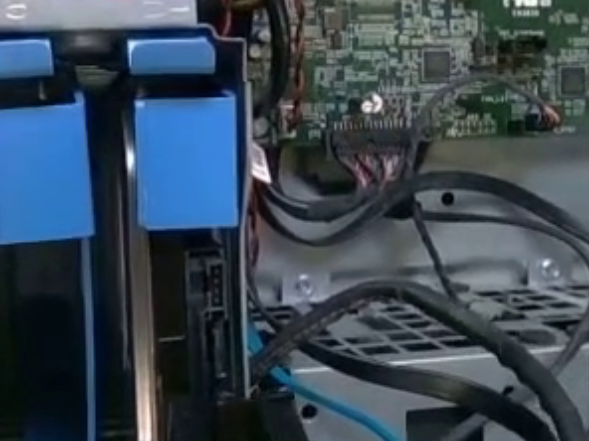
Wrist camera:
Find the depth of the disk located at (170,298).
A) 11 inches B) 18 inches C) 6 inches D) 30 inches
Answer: C) 6 inches
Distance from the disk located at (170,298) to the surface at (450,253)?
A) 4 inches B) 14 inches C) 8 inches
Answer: C) 8 inches
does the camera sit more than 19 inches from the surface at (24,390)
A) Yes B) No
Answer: B) No
